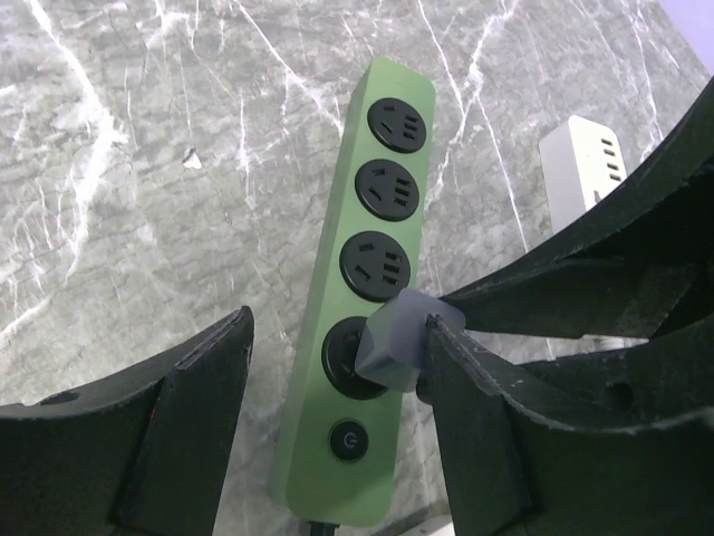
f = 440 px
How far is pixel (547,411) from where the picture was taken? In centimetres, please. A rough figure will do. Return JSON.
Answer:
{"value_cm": 7}
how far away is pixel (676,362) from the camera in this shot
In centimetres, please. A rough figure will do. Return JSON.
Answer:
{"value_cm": 8}
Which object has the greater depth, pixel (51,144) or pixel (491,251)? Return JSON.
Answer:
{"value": "pixel (491,251)"}
